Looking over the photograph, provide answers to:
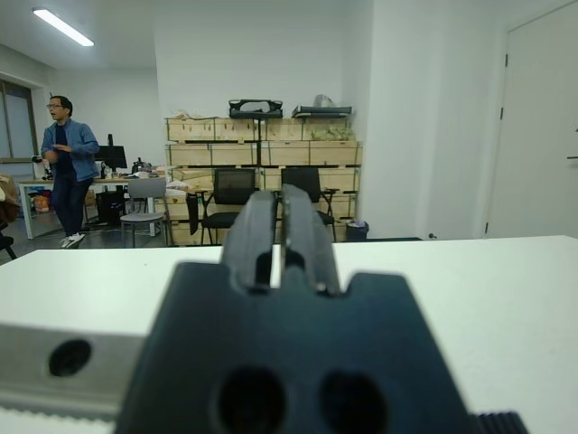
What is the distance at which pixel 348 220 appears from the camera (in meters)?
3.04

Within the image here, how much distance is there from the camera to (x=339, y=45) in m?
3.12

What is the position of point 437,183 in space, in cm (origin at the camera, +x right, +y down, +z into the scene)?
(162.9, -34.9, 267.6)

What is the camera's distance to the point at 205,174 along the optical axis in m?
3.07

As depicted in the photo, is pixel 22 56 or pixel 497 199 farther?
pixel 22 56

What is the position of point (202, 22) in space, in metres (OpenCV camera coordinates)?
(-0.832, -2.241, 3.016)

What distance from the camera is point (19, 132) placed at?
4.63 meters

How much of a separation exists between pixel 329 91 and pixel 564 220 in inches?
98.23

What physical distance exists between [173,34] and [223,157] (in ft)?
4.96

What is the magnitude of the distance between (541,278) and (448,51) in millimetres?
2806

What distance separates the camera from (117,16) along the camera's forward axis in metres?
3.53

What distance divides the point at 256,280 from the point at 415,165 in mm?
3068

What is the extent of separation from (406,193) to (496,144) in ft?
2.88

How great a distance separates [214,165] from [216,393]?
10.384ft

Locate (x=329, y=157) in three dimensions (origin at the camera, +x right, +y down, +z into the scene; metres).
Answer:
(0.577, -0.658, 2.872)

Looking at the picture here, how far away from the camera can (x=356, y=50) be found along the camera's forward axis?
281.0cm

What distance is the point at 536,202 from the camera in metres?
2.06

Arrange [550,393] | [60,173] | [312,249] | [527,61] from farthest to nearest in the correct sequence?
[60,173] → [527,61] → [550,393] → [312,249]

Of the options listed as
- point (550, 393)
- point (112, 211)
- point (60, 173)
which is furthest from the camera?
point (112, 211)

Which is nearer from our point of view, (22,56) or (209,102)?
(209,102)

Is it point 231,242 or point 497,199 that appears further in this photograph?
point 497,199

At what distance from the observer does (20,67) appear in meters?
4.35

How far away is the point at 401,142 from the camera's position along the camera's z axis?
8.790 feet
